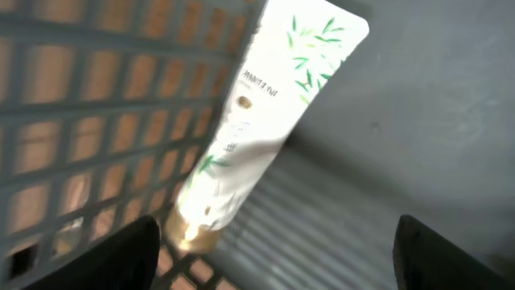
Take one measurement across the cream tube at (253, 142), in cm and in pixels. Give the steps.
Real size ≈ 20.9 cm
Endpoints: (200, 251), (324, 0)
Size in the image = sqrt((324 - 200)^2 + (251 - 0)^2) = 280 px
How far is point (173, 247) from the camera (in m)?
0.26
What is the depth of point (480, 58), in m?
0.18
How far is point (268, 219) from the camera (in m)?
0.25
